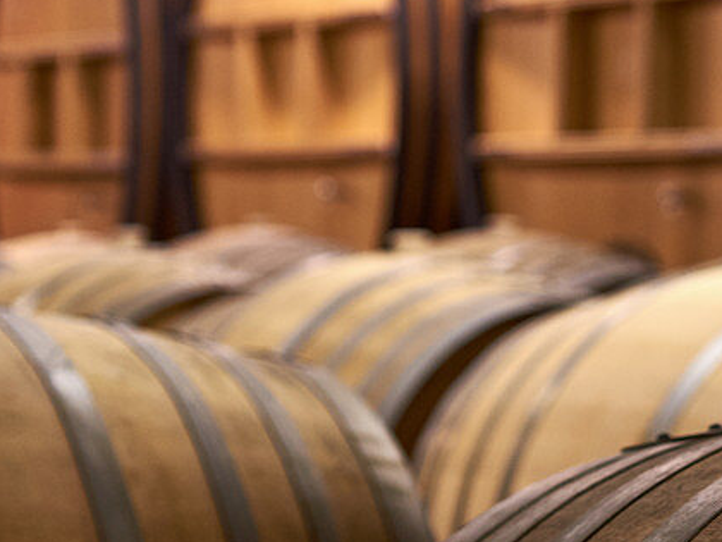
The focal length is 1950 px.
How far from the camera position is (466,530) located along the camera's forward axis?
1360 mm

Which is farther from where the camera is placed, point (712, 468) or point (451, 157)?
point (451, 157)

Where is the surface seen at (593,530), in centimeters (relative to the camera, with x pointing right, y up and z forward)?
(14, -15, 116)

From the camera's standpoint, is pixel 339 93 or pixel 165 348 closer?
pixel 165 348

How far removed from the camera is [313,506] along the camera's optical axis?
1.82 meters

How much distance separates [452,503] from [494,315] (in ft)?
1.96

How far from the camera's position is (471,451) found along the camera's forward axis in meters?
2.72

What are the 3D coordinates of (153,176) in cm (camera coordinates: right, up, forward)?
(-68, 31, 645)

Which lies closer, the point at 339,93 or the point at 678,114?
the point at 678,114

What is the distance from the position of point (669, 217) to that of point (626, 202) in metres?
0.15

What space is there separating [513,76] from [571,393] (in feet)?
7.94

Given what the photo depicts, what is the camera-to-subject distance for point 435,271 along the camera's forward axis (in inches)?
142

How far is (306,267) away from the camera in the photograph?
382 centimetres

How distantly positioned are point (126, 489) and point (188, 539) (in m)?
0.07

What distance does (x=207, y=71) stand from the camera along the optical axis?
20.6 feet

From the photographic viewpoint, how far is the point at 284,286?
3.63 metres

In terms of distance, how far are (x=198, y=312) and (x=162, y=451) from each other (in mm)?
2180

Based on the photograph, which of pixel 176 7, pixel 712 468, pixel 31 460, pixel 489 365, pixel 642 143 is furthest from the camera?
pixel 176 7

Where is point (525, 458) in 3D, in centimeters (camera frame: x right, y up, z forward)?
(22, -25, 264)

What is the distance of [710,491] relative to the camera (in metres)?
1.12

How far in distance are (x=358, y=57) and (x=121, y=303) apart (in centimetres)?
201

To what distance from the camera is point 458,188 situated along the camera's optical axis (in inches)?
212

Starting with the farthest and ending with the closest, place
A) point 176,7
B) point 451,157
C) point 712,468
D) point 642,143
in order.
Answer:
point 176,7
point 451,157
point 642,143
point 712,468
